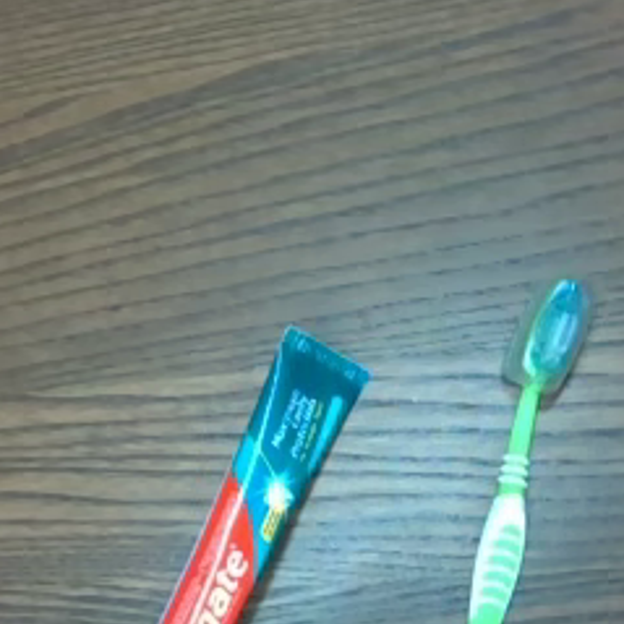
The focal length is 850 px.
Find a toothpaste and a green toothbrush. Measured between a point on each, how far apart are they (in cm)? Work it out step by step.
Toothpaste: pixel (312, 387), depth ≈ 27.2 cm
Green toothbrush: pixel (544, 351), depth ≈ 25.3 cm
Difference in the image plane ≈ 6.9 cm
Depth difference = 27.2 − 25.3 = 1.9 cm
Total distance = √(difference in the image plane² + depth difference²) = √(6.9² + 1.9²) = 7.2 cm
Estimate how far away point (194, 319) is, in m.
0.302
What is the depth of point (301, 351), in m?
0.271
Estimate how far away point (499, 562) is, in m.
0.246
